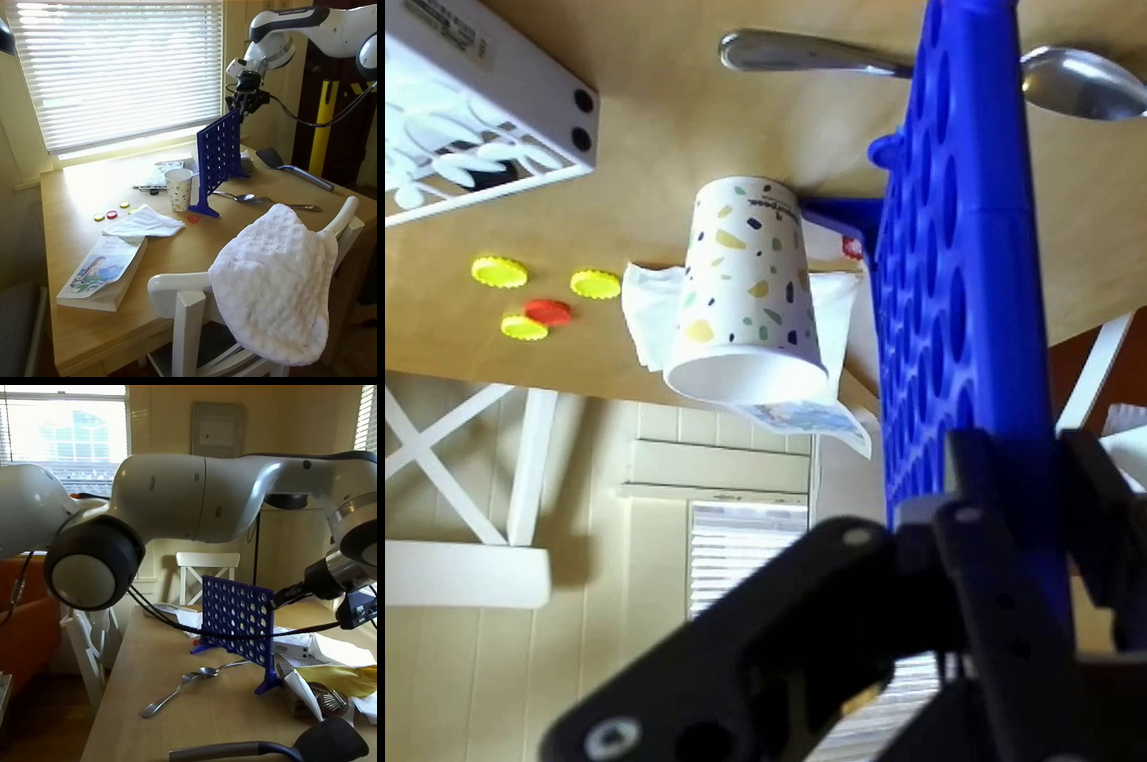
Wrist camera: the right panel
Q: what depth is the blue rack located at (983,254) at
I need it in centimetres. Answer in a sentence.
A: The estimated depth of the blue rack located at (983,254) from the camera is 15.7 cm.
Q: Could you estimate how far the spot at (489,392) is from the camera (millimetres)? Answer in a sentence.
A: In this image, the depth of the spot at (489,392) is roughly 1348 mm.
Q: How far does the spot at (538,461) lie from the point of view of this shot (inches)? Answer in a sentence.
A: The spot at (538,461) has a depth from the camera of 54.1 in.
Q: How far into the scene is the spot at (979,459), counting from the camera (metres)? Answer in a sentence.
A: Looking through the camera, the spot at (979,459) is about 0.145 m away.
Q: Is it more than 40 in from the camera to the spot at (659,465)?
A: Yes
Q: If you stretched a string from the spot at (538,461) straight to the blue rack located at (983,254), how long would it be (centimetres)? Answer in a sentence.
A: The estimated distance from the blue rack located at (983,254) to the spot at (538,461) is 129.8 cm.
